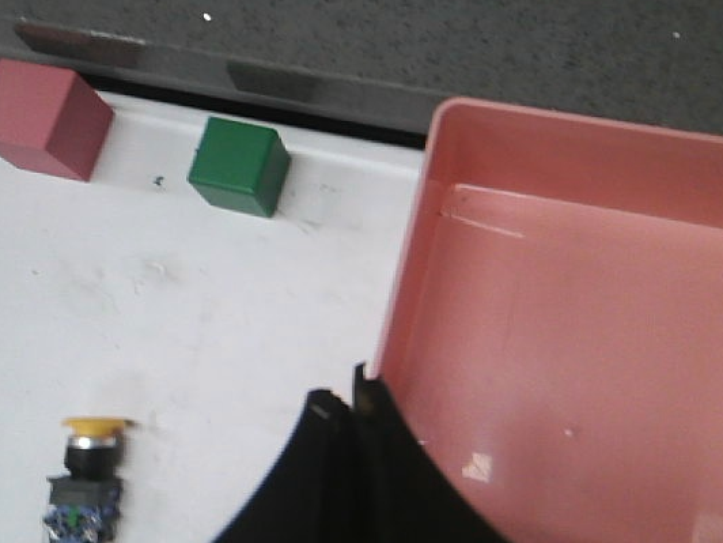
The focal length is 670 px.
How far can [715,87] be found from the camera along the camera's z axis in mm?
365

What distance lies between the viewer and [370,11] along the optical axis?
1.284 ft

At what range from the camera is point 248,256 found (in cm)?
46.1

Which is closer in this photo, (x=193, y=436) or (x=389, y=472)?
(x=389, y=472)

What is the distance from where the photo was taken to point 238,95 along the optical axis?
1.465 feet

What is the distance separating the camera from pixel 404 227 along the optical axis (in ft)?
1.490

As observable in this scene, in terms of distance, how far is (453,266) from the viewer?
1.457 feet

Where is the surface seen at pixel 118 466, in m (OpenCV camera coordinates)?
(-0.157, 0.126, 0.434)

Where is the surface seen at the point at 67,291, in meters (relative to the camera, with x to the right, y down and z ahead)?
(-0.207, 0.014, 0.466)

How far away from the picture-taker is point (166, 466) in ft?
1.416

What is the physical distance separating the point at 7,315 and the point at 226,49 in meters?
0.245

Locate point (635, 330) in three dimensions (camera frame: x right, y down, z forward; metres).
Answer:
(0.170, 0.036, 0.426)

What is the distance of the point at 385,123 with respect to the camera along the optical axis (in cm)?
43.6

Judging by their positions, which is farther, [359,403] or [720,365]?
[720,365]

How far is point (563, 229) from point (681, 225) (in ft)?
0.238

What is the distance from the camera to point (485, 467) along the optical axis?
16.29 inches

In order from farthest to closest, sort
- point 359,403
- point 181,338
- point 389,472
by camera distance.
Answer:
1. point 181,338
2. point 359,403
3. point 389,472

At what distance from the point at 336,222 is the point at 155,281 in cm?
13.3

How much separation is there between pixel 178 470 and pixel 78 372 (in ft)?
0.321

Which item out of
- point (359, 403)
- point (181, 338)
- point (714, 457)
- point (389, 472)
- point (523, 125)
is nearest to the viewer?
point (389, 472)

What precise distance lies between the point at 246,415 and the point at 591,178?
10.28 inches

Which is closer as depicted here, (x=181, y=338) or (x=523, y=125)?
(x=523, y=125)

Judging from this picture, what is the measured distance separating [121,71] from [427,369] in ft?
0.946
